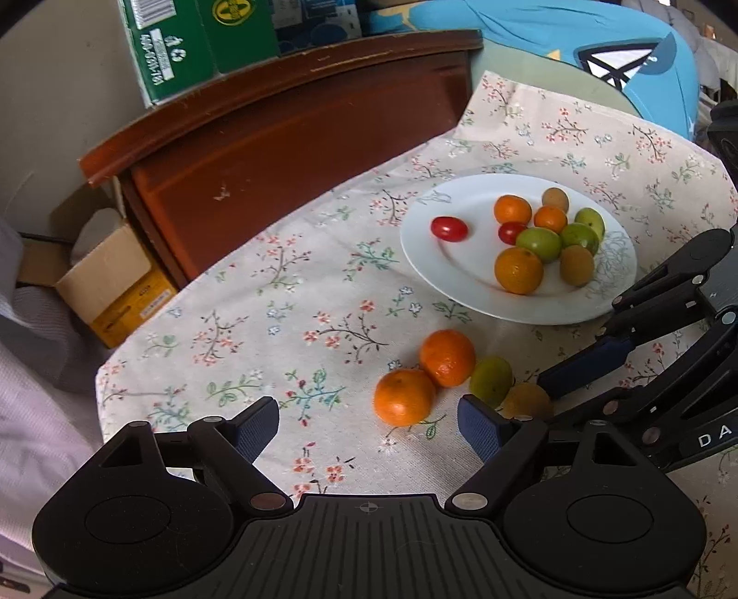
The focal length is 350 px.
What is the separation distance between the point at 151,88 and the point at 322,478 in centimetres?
29.5

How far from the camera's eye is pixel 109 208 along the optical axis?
0.43 m

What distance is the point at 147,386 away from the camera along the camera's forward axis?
0.757 feet

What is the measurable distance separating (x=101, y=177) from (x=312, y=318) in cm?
20.2

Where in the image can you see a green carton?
(185, 46)

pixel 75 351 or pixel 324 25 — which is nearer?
pixel 75 351

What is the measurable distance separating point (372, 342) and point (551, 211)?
0.18 m

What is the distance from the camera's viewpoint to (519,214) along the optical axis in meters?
0.26

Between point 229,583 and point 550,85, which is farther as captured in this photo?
point 550,85

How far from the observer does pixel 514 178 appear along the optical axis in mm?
316

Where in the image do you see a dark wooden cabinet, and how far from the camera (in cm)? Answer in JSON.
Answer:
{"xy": [300, 138], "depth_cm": 29.1}

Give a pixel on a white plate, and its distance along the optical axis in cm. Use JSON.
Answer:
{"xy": [461, 277], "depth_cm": 23.9}

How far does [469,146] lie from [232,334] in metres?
0.36

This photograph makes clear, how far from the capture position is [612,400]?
11.0 cm

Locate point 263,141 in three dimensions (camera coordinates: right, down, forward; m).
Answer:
(-0.096, -0.159, 0.268)

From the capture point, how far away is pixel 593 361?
0.487 ft

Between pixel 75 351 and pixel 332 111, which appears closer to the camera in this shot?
pixel 332 111

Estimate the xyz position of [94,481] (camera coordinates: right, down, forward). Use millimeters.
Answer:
(-61, 36, 51)

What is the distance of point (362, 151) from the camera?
0.35 meters

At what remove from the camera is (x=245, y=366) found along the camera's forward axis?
0.23 meters

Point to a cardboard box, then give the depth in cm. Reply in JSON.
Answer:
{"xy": [116, 286], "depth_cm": 33.5}
